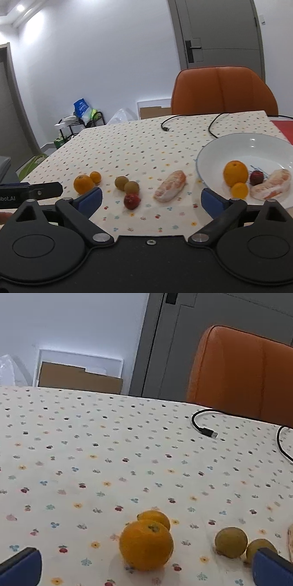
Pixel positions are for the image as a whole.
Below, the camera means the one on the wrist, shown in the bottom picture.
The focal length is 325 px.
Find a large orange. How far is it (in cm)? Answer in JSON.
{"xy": [146, 547], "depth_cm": 21.5}
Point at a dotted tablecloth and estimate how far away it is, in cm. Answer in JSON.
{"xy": [48, 462], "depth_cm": 32.1}
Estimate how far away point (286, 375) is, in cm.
71.2
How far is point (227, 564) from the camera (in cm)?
25.0
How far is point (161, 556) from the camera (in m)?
0.219
